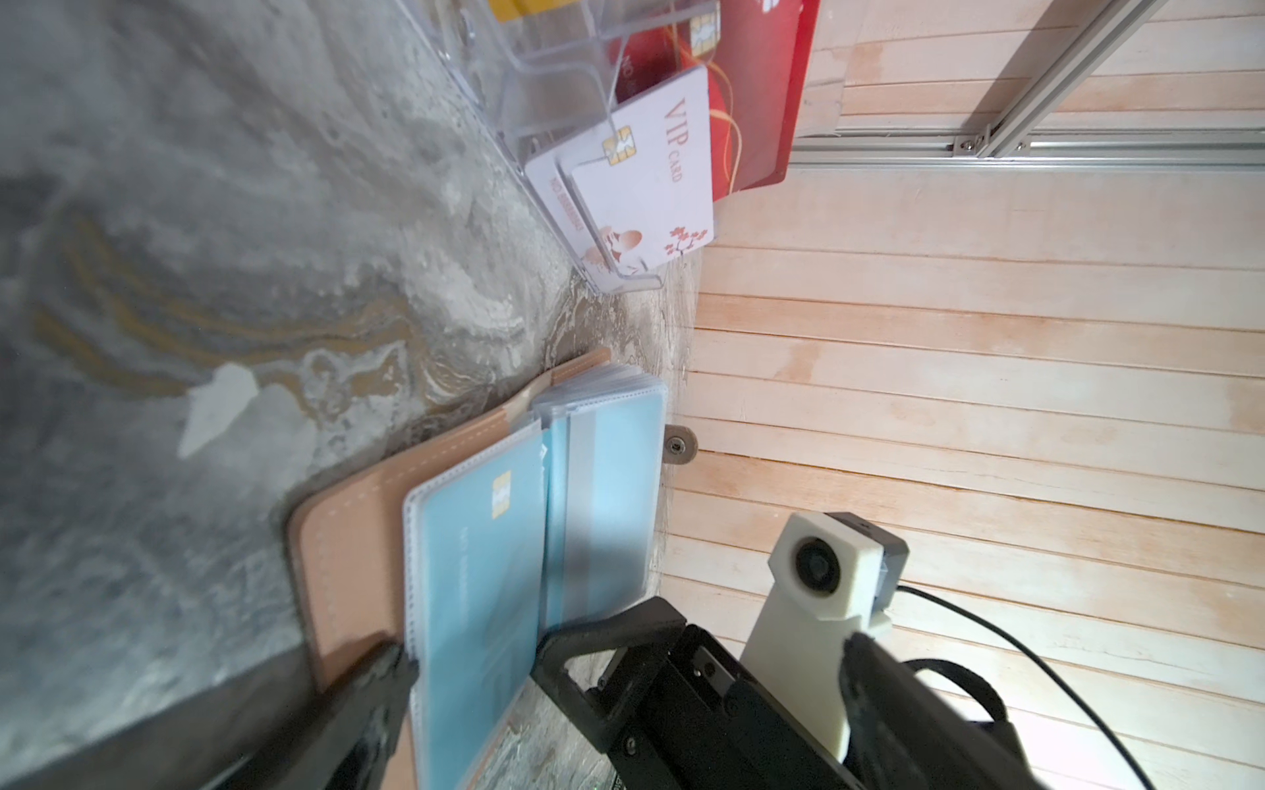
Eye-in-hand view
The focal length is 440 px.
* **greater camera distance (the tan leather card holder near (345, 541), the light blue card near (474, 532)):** The light blue card.
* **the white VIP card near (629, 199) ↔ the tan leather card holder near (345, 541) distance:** 129 mm.
